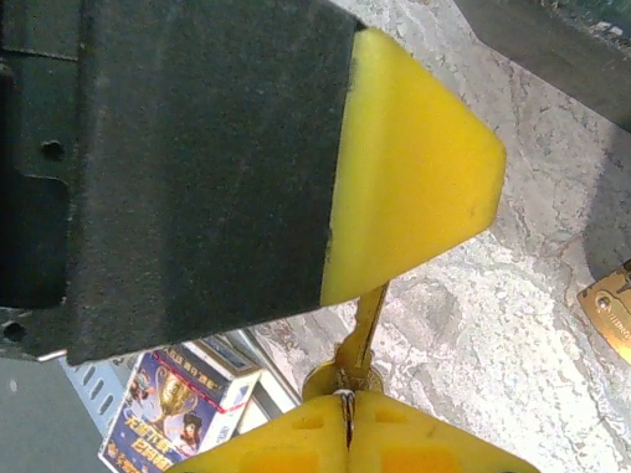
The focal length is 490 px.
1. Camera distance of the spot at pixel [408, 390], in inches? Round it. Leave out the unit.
8
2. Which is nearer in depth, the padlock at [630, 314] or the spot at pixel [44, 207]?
spot at pixel [44, 207]
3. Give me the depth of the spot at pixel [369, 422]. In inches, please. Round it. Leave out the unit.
3
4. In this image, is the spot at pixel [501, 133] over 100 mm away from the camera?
Yes.
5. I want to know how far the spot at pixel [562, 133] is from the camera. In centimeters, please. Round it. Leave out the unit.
17
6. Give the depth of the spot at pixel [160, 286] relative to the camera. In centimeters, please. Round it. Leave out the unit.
5
